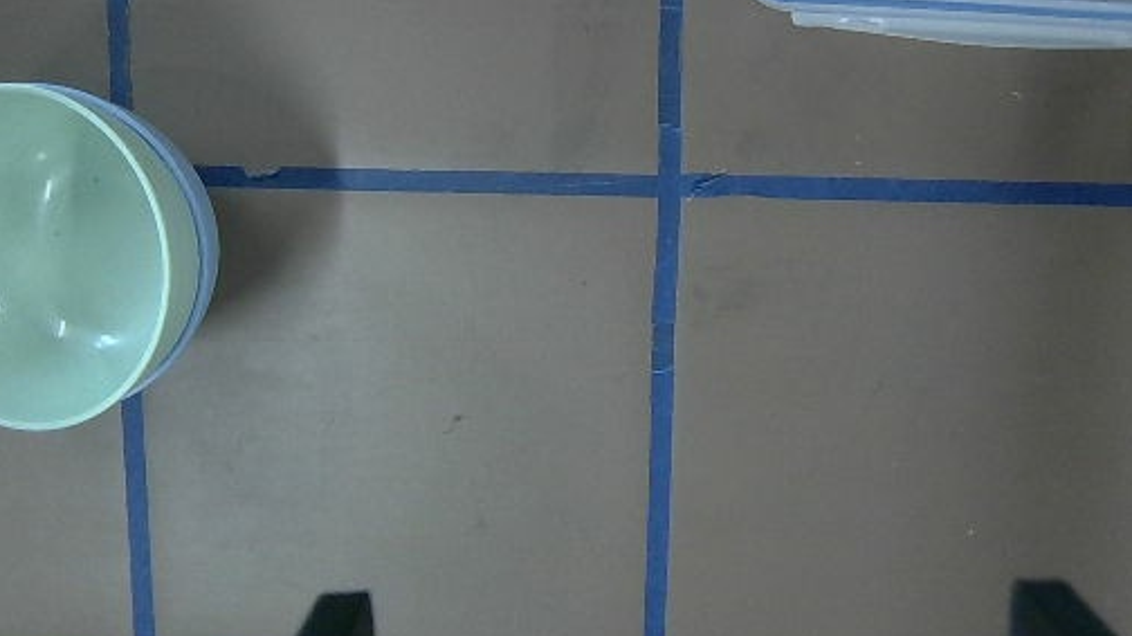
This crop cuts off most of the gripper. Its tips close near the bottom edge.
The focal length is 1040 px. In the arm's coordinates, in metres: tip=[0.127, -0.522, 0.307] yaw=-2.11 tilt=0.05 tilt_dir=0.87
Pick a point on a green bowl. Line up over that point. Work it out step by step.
Green bowl: pixel (43, 243)
Spot straight below the gripper: (674, 304)
Offset right in the picture ~ -0.283 m
Offset up in the picture ~ 0.031 m
Picture right, in the arm's axes = (cos(yaw), sin(yaw)) = (cos(-2.11), sin(-2.11)) = (-0.513, -0.858)
Picture up, in the arm's axes = (-sin(yaw), cos(yaw)) = (0.858, -0.513)
Move = offset right * picture right + offset up * picture up = -0.283 * (-0.513, -0.858) + 0.031 * (0.858, -0.513) = (0.172, 0.227) m
New position = tip + move = (0.127, -0.522) + (0.172, 0.227) = (0.299, -0.295) m
Length of the move = sqrt(0.172**2 + 0.227**2) = 0.285 m
Already lined up (within 0.02 m)? 0.285 >= 0.02, so no
